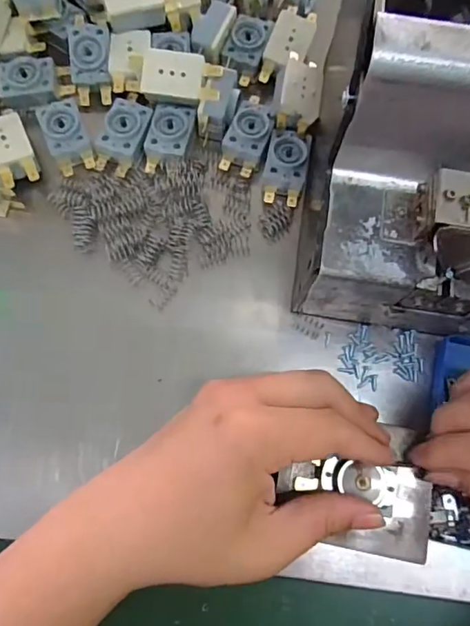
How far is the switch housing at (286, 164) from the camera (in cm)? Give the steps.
Edges: (286, 130), (271, 204)
Physical span ≈ 4.8 cm
Span in the image = √((286 - 271)² + (204 - 130)²) = 76 px
Focal length ≈ 480 px
Distance = focal length · physical span / span in the image = 480 · 4.8 / 76 = 30.3 cm
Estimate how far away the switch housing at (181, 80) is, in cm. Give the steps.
Edges: (142, 64), (223, 74)
Physical span ≈ 5.1 cm
Span in the image = √((223 - 142)² + (74 - 64)²) = 82 px
Distance = focal length · physical span / span in the image = 480 · 5.1 / 82 = 29.9 cm
